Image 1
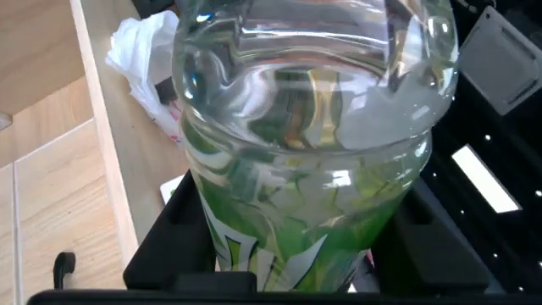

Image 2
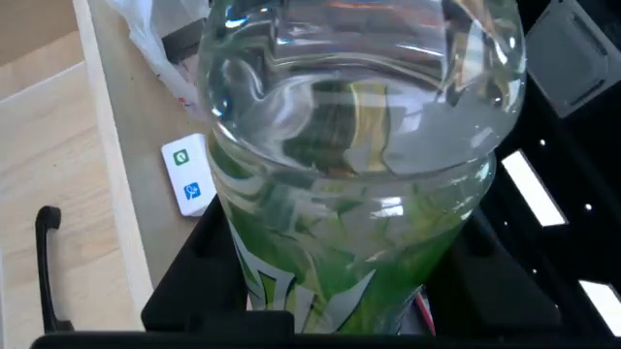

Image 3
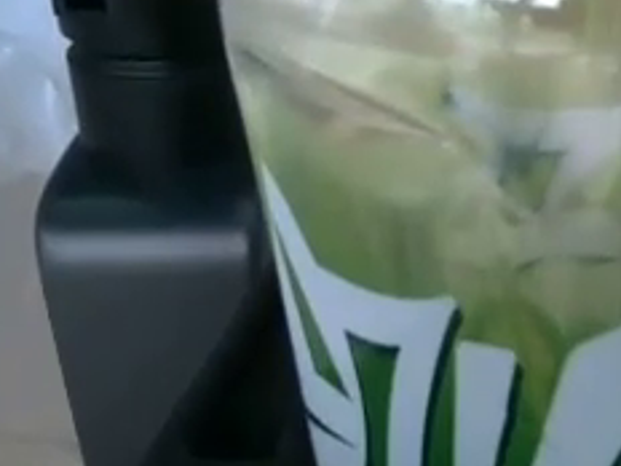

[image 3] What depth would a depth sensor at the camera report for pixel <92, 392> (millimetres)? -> About 160 mm
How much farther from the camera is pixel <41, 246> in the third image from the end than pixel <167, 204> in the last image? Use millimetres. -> 120 mm
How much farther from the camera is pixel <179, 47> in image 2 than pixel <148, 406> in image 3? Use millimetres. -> 397 mm
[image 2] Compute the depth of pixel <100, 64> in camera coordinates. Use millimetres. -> About 298 mm
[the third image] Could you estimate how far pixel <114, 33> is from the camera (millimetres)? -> About 133 mm
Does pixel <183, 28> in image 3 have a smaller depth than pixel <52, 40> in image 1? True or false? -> True
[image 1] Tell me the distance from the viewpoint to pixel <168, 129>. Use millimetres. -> About 478 mm
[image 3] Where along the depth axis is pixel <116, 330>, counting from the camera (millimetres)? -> About 153 mm
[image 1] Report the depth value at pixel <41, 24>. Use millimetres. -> About 941 mm
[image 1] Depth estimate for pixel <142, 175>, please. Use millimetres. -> About 318 mm
